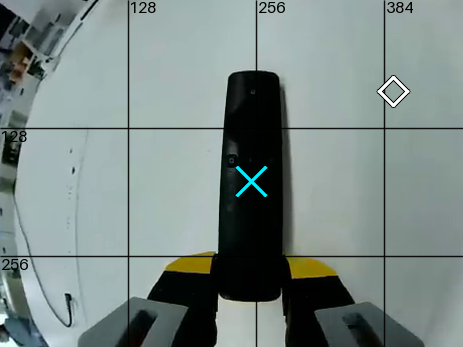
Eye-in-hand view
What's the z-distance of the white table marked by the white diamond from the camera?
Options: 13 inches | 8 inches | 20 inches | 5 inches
5 inches
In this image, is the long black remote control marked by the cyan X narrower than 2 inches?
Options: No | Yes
Yes
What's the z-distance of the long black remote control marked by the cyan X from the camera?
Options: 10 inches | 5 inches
5 inches
